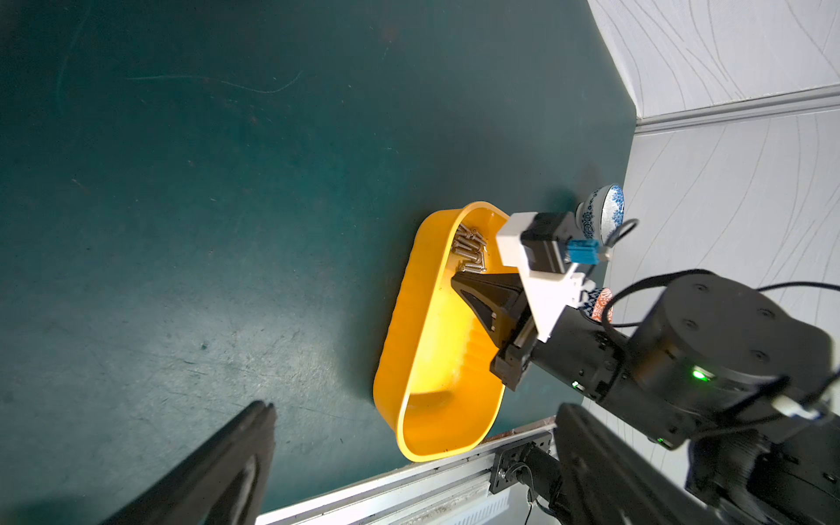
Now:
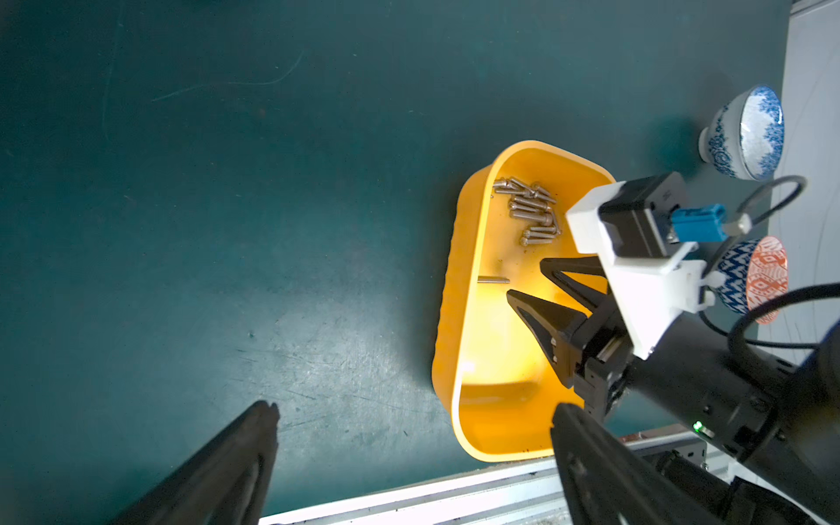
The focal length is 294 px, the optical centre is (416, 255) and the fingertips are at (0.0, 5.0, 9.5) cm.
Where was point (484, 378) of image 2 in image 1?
[417, 387]
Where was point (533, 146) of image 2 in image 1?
[485, 206]
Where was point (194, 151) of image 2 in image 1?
[170, 145]
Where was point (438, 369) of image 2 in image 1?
[381, 380]
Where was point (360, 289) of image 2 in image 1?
[321, 305]
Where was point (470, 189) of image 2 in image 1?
[430, 227]
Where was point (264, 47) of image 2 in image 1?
[265, 55]
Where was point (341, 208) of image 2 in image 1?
[315, 226]
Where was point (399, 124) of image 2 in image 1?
[378, 158]
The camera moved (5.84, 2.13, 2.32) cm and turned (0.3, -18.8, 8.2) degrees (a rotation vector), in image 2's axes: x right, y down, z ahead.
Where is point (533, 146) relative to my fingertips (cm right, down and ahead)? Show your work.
In image 1: (485, 206)
Lens distortion: small
Without the rotation = (485, 206) rotated by (-0.3, 18.8, -8.2) degrees = (590, 182)
Disparity in x = 590 - 533 = 57 px
Pixels from centre = 590 - 416 = 174 px
Depth = (focal length × move right - pixels from centre × move ahead) / disparity = (294 × 5.84 - 174 × 2.32) / 57 = (1716.96 - 403.68) / 57 = 1313.28 / 57 = 23.0 cm
Right of the camera ≈ 9.2 cm
Down from the camera ≈ -8.0 cm
From the fingertips = (right, down, depth) - fingertips = (9.2, -8.0, 23.0) - (0.0, 5.0, 9.5) = (9.2, -13.0, 13.5) cm
Between the fingers? no
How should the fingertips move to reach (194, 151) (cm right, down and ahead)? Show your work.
In image 1: (170, 145)
Lens distortion: small
Without the rotation = (170, 145) rotated by (-0.3, 18.8, -8.2) degrees = (293, 190)
Disparity in x = 293 - 194 = 99 px
Pixels from centre = 293 - 416 = -123 px
Depth = (focal length × move right - pixels from centre × move ahead) / disparity = (294 × 5.84 - (-123) × 2.32) / 99 = (1716.96 - (-285.36)) / 99 = 2002.32 / 99 = 20.2 cm
Right of the camera ≈ -15.3 cm
Down from the camera ≈ -6.7 cm
From the fingertips = (right, down, depth) - fingertips = (-15.3, -6.7, 20.2) - (0.0, 5.0, 9.5) = (-15.3, -11.7, 10.7) cm
Between the fingers? no
